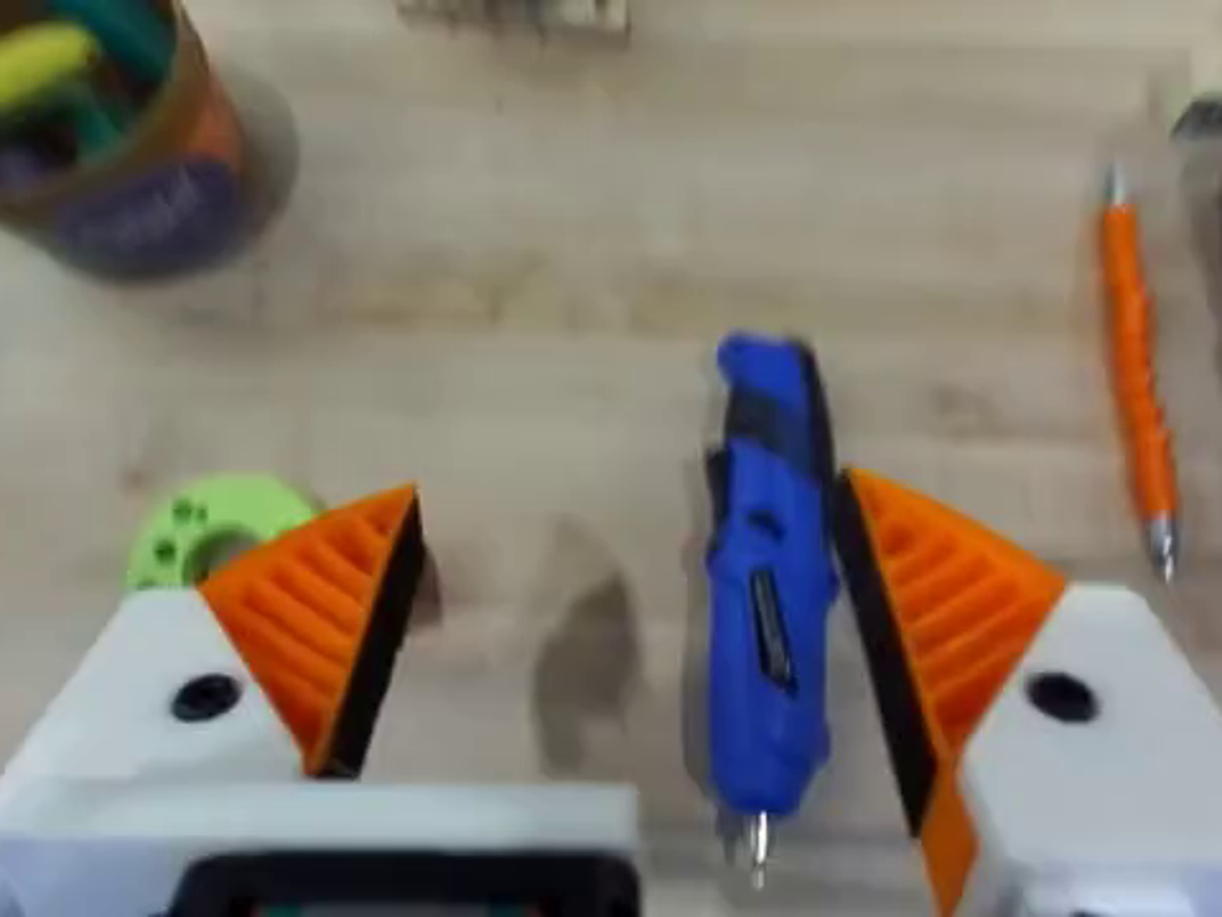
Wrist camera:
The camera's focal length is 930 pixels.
Operator: Would a ruler show the blue screwdriver as wider than 2 centimetres? (yes/no)
Robot: Yes
Operator: Actual length of the blue screwdriver, please. I need it in centimetres.
Robot: 19.5 centimetres
Operator: If I'm looking through this camera, how far away is the blue screwdriver in centimetres?
Robot: 36.7 centimetres
